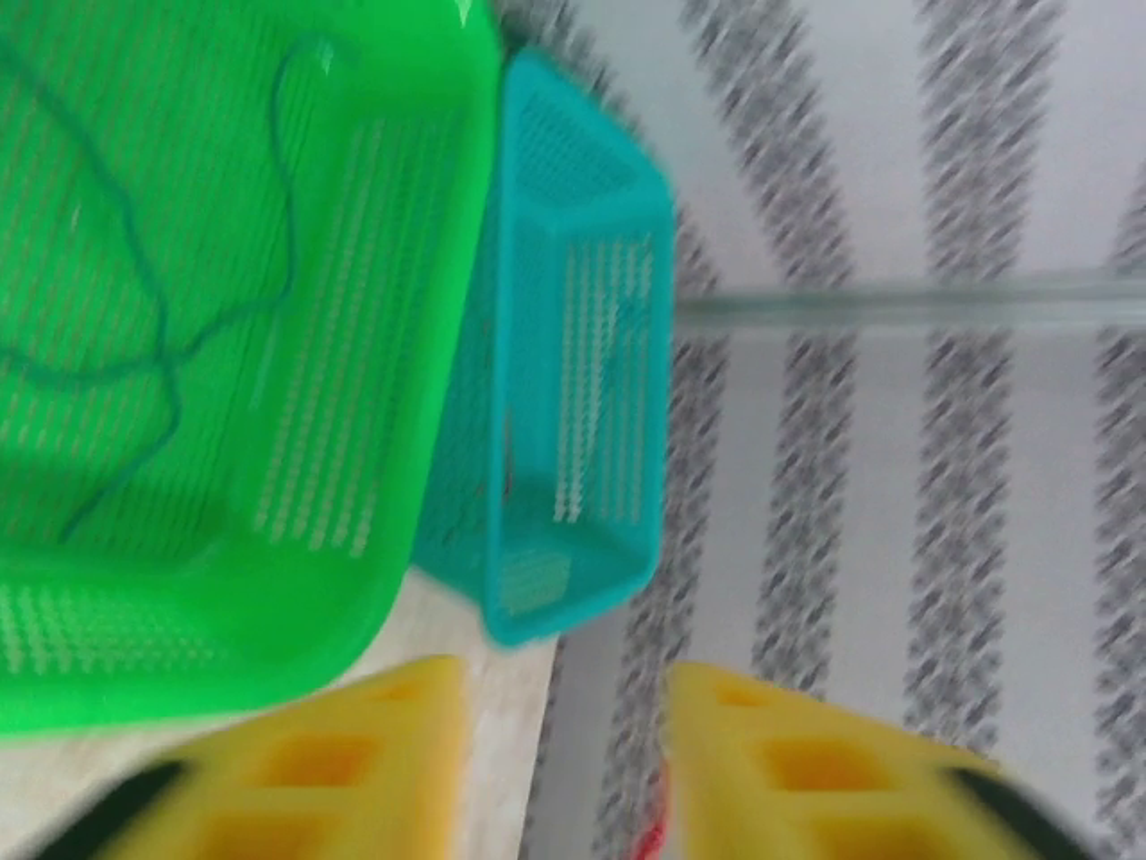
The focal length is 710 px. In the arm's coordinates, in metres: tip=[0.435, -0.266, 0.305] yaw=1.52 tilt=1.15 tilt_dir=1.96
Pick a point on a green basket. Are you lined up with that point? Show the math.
Green basket: at (244, 183)
Spot straight below the gripper: left of the image
Offset right in the image ≈ 0.170 m
Offset up in the image ≈ 0.149 m
Image right, in the arm's axes = (cos(yaw), sin(yaw)) = (cos(1.52), sin(1.52)) = (0.051, 0.999)
Image up, in the arm's axes = (-sin(yaw), cos(yaw)) = (-0.999, 0.051)
Move = offset right × image right + offset up × image up = 0.170 × (0.051, 0.999) + 0.149 × (-0.999, 0.051) = (-0.140, 0.177) m
New position = tip + move = (0.435, -0.266) + (-0.140, 0.177) = (0.295, -0.089) m
Distance to move = √((-0.140)² + 0.177²) = 0.226 m
Lined up (within 0.02 m)? 0.226 ≥ 0.02, so no
